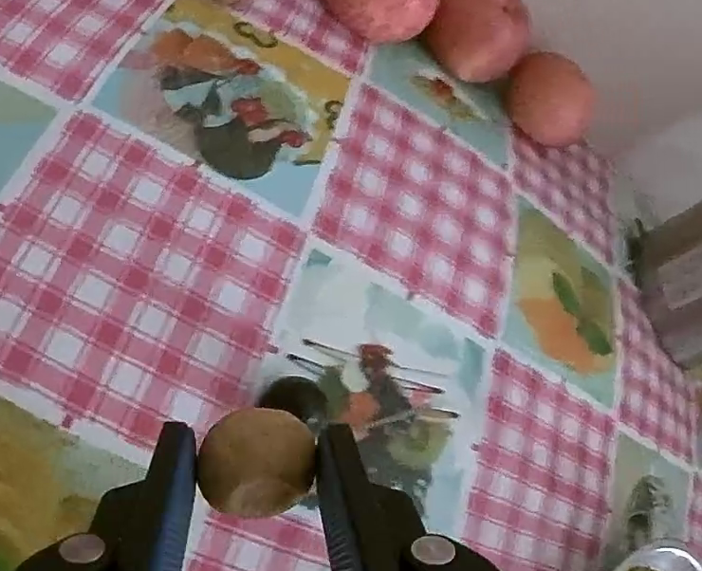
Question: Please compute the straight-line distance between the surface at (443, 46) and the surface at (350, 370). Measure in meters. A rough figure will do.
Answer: 0.25

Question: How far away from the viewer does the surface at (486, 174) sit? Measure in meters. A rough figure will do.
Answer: 0.38

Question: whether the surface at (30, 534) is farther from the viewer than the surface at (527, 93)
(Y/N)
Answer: N

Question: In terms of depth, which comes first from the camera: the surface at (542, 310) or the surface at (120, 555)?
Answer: surface at (120, 555)

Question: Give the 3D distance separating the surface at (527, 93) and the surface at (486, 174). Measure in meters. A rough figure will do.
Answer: 0.09

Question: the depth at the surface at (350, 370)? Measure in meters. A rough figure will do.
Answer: 0.27

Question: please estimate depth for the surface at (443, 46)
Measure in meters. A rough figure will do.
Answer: 0.39

